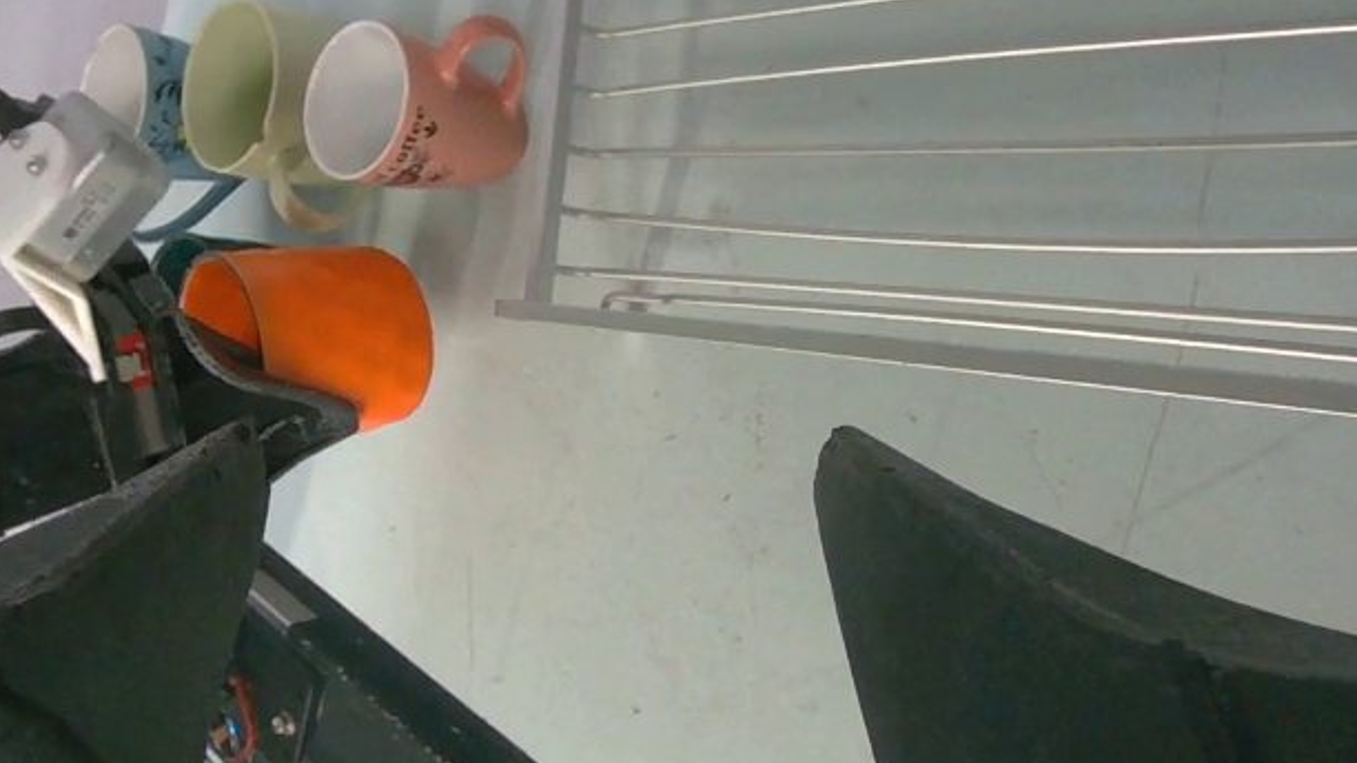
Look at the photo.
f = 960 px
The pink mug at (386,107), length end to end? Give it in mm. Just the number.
96
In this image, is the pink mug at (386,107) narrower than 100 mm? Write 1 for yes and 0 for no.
1
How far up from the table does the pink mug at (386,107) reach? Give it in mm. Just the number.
87
